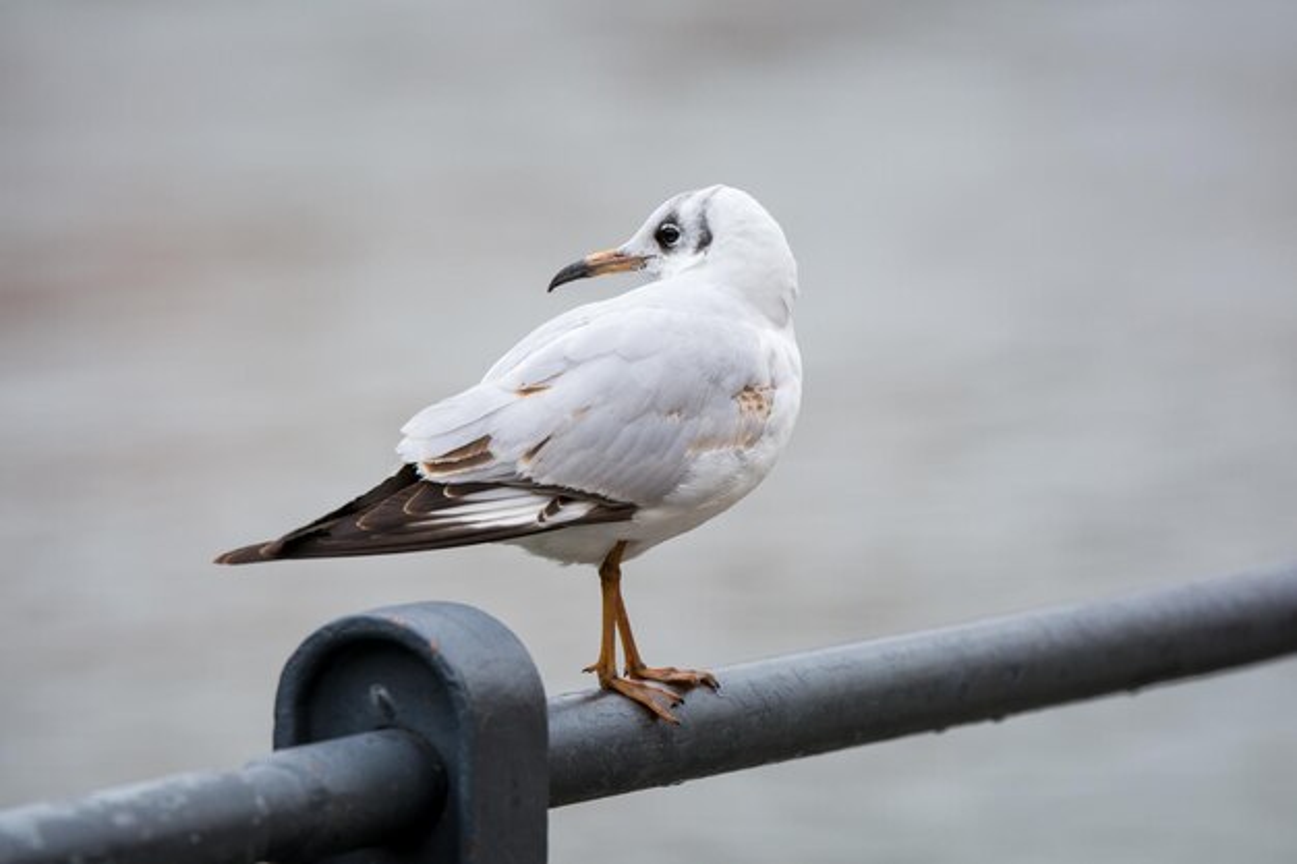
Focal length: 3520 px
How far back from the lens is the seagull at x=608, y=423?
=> approx. 1.38 m
